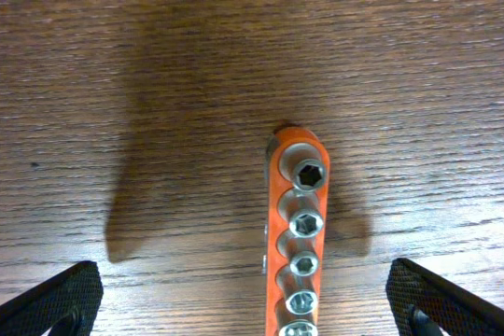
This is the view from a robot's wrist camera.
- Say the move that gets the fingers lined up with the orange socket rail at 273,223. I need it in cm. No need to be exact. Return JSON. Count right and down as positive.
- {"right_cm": 1, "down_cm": -2}
